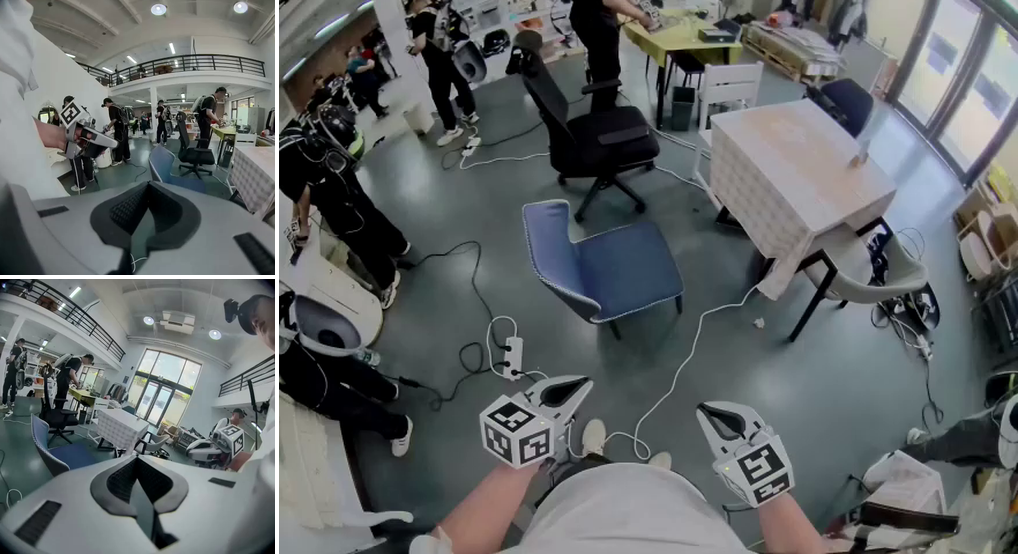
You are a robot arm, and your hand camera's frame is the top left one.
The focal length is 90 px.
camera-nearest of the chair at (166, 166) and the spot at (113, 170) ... The chair at (166, 166)
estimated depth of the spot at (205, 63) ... 2.52 m
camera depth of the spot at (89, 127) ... 0.25 m
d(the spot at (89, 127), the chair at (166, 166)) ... 0.82 m
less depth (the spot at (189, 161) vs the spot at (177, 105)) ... The spot at (189, 161)
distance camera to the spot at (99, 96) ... 2.60 m
